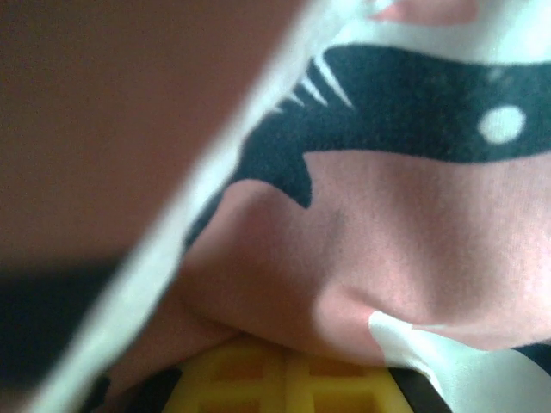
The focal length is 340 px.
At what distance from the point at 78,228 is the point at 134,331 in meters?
0.022

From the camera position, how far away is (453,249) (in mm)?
62

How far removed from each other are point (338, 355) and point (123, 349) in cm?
4.1

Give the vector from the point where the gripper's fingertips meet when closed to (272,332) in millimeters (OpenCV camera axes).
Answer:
(-3, -10, -30)

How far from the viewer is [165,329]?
6.5cm

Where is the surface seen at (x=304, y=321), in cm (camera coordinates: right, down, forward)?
(0.5, 2.1, 6.2)

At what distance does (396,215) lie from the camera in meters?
0.063

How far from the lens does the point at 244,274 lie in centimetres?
6.4

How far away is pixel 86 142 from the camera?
6.3 cm

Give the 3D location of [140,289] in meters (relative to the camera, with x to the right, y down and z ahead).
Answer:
(-0.027, 0.016, 0.065)

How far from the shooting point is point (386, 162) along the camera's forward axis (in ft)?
0.212

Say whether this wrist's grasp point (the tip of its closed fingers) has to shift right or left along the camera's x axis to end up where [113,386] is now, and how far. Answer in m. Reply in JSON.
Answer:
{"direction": "left", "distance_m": 0.033}

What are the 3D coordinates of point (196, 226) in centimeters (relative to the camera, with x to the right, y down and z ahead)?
(-1.6, 0.4, 6.7)

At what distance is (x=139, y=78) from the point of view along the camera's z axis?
68 millimetres

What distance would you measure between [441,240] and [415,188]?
11mm

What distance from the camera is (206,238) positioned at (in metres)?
0.066

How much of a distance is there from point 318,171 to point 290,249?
16mm

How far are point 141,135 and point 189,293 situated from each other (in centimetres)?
3.4

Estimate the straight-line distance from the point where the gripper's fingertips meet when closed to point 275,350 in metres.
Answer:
0.025

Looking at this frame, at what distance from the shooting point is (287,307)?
0.062 metres
